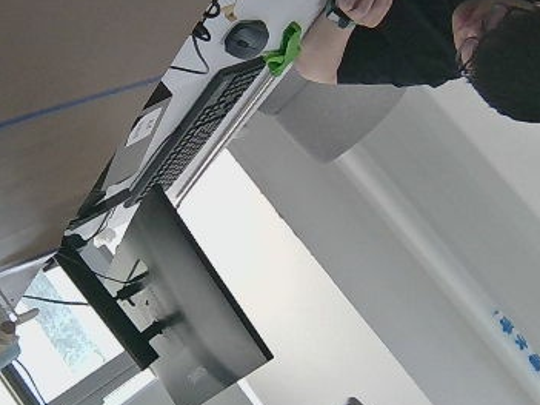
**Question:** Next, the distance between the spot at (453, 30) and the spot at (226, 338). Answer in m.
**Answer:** Approximately 0.73 m.

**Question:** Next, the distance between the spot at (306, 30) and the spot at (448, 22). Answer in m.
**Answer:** Approximately 0.27 m.

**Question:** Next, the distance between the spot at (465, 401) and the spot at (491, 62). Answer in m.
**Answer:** Approximately 1.51 m.

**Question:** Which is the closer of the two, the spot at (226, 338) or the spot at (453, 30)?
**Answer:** The spot at (226, 338).

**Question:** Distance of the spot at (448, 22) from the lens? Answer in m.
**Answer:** Approximately 1.40 m.

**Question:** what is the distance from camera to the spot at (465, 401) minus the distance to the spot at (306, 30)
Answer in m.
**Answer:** Approximately 1.02 m.

